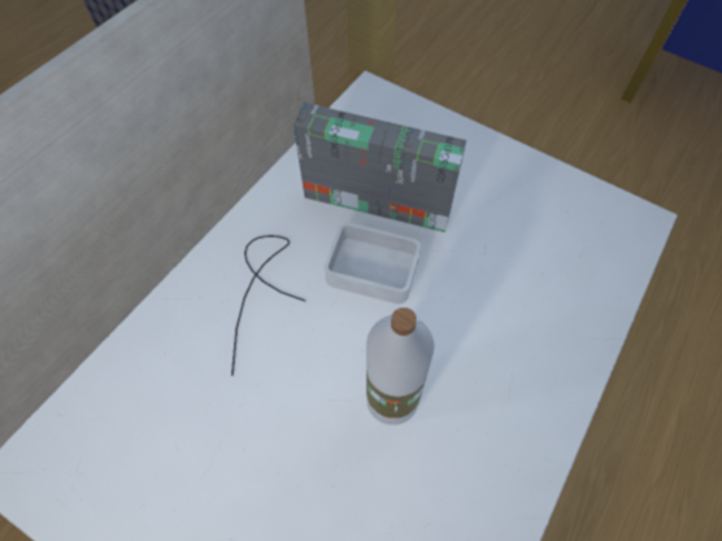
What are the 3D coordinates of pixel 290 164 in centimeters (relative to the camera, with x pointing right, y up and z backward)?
(-14.6, 22.2, -115.8)

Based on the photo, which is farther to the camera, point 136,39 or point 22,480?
point 136,39

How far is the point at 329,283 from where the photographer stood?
3.287 feet

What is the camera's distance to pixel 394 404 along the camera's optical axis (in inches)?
30.65

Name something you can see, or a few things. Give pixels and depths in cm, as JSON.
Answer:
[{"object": "box", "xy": [377, 166], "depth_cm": 96.3}, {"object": "tray", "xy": [372, 262], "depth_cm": 103.1}, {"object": "bottle", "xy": [398, 366], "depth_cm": 67.0}]

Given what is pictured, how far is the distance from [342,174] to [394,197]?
0.105 m

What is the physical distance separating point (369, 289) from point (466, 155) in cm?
40.6

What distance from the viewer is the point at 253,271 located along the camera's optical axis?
3.353ft

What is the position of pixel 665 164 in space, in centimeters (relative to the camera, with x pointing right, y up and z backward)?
(128.1, 44.8, -221.7)

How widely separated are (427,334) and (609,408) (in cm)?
129.1

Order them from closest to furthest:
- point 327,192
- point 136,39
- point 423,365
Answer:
point 423,365 < point 136,39 < point 327,192

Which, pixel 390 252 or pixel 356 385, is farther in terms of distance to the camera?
pixel 390 252

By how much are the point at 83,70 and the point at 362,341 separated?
0.616m

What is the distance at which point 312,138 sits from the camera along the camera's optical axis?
952mm

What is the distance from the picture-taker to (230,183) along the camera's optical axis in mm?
1369

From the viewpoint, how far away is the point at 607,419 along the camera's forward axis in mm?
1683

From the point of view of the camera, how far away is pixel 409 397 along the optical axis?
2.504 feet

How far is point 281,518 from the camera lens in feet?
2.671
